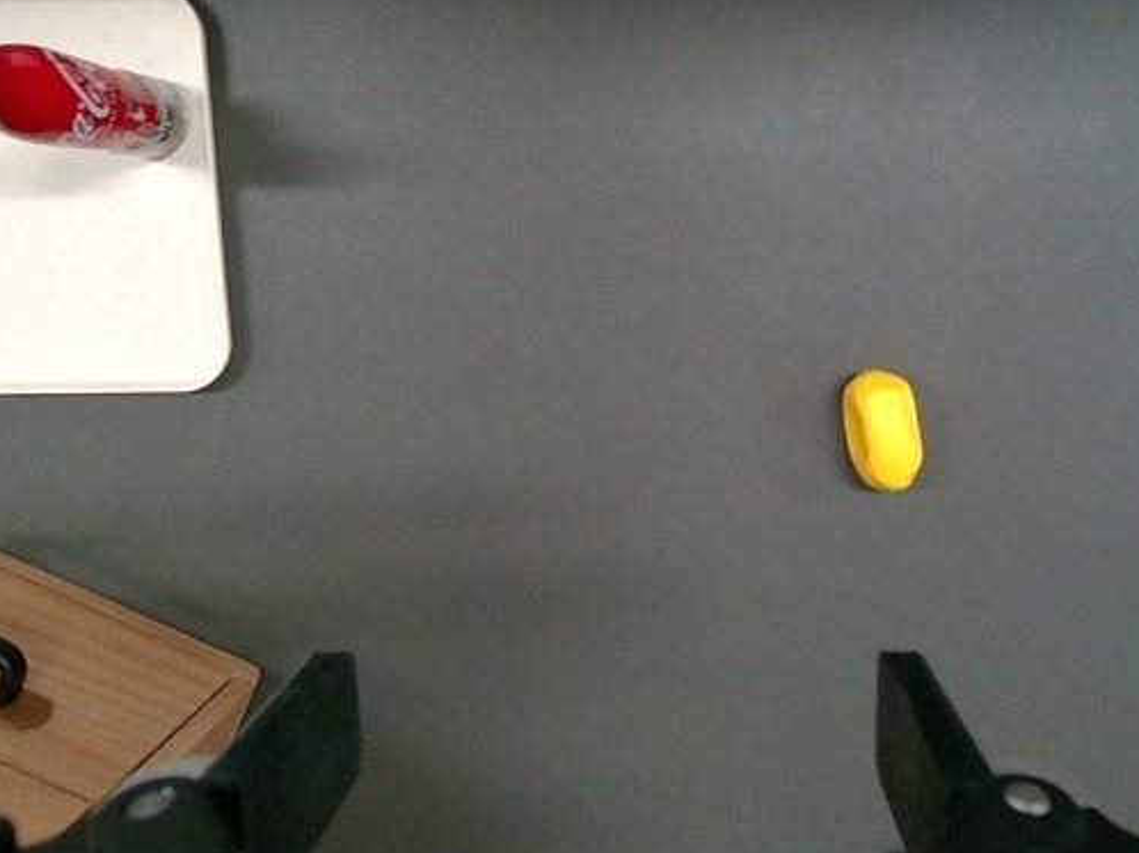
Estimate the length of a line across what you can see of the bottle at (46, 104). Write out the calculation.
True span ≈ 4.9 cm
Edges: (37, 143), (59, 54)
Apparent span = √((59 - 37)² + (143 - 54)²) = 92 px
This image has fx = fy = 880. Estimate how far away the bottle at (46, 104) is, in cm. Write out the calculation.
Depth = focal length × true span / apparent span = 880 × 4.9 / 92 = 46.9 cm
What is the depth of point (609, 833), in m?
0.655
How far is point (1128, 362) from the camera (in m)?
0.602
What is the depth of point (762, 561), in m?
0.623
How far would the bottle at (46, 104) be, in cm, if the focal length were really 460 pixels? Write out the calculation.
Depth = focal length × true span / apparent span = 460 × 4.9 / 92 = 24.5 cm
